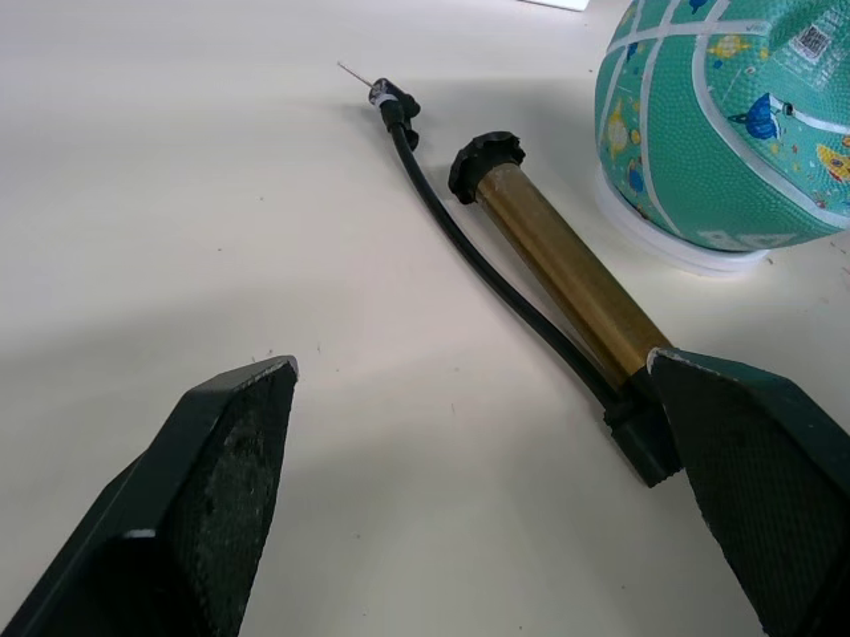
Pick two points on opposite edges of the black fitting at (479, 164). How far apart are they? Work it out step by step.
Actual span: about 4.2 cm
Endpoints: (450, 188), (515, 137)
Apparent span = sqrt((515 - 450)^2 + (188 - 137)^2) = 83 px
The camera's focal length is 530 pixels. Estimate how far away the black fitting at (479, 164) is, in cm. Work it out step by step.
Distance from the camera = focal length * actual span / apparent span = 530 * 4.2 / 83 = 26.8 cm
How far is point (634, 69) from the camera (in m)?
0.248
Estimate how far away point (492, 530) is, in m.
0.166
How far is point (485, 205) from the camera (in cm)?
26.2
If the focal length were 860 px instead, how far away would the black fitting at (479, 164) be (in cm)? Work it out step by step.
Distance from the camera = focal length * actual span / apparent span = 860 * 4.2 / 83 = 43.5 cm
